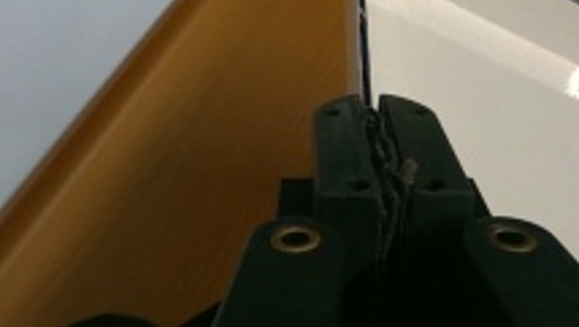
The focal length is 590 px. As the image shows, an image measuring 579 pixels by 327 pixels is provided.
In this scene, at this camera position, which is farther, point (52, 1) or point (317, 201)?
point (52, 1)

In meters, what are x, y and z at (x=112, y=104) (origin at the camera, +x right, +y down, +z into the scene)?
(-0.069, -0.023, 0.230)

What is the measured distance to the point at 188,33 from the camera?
0.841 ft

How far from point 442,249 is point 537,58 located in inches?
6.69

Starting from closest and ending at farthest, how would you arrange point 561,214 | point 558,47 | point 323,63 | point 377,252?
point 377,252
point 561,214
point 558,47
point 323,63

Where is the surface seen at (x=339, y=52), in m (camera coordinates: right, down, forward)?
(0.024, -0.053, 0.275)

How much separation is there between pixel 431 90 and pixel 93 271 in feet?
0.428

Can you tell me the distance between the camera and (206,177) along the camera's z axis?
231 mm

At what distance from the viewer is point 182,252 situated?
0.216 m

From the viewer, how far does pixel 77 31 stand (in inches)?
9.69

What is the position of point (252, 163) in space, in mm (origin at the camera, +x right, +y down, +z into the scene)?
(-15, 0, 238)

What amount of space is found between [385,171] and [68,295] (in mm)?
149

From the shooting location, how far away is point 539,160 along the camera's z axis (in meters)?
0.198

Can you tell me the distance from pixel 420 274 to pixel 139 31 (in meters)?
0.206

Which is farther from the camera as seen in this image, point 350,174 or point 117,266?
point 117,266

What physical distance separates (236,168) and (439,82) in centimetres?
8.7

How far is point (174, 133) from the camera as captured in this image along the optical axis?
0.235m

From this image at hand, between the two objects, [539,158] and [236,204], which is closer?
[539,158]

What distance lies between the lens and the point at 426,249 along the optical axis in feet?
0.260

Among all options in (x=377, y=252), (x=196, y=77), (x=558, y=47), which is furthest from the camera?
(x=196, y=77)

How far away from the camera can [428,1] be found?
8.48 inches

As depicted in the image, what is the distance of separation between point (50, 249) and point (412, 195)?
161 mm

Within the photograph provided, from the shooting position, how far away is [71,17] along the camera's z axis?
0.248 meters
